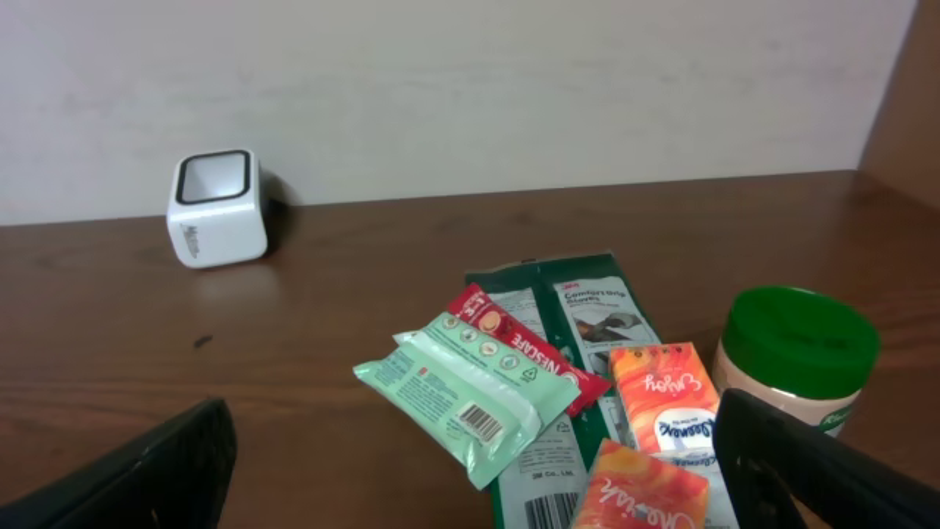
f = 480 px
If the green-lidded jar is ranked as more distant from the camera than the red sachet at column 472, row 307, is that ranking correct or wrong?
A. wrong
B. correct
A
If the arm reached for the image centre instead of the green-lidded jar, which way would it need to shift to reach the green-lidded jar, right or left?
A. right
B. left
A
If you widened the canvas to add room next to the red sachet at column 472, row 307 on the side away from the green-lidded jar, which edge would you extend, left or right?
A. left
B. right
A
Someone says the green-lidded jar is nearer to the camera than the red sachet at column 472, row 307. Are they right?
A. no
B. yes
B
